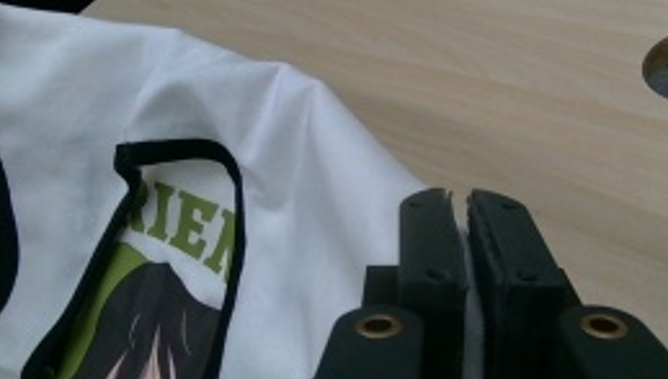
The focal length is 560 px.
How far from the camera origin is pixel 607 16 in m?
0.272

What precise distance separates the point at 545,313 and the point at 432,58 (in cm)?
25.6

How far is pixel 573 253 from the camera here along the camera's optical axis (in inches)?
8.07

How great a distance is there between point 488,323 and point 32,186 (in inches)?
10.15

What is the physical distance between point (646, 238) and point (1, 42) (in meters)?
0.283

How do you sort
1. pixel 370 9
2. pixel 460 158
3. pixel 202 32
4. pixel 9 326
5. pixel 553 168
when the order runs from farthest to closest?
pixel 202 32 > pixel 370 9 > pixel 9 326 > pixel 460 158 > pixel 553 168

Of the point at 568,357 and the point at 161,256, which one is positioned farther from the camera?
the point at 161,256

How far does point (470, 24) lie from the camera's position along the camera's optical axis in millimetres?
316

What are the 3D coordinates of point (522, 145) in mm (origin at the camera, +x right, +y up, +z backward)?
(86, 20, -247)

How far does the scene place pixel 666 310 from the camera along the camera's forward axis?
0.178 metres

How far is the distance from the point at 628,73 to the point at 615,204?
2.91 inches

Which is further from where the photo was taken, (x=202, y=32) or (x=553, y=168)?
(x=202, y=32)

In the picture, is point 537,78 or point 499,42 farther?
point 499,42

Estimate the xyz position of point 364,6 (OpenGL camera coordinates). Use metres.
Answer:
(0.022, 0.122, -0.374)

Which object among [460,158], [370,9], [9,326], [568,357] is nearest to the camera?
[568,357]

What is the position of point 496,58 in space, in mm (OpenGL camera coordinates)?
(86, 70, -290)

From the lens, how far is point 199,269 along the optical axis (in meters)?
0.260

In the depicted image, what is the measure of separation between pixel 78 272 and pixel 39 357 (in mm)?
42

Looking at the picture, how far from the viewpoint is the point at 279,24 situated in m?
0.407

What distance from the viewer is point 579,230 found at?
21.0 centimetres

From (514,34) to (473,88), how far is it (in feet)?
0.141

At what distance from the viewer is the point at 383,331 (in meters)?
0.072

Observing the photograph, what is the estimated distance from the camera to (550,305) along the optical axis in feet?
0.243
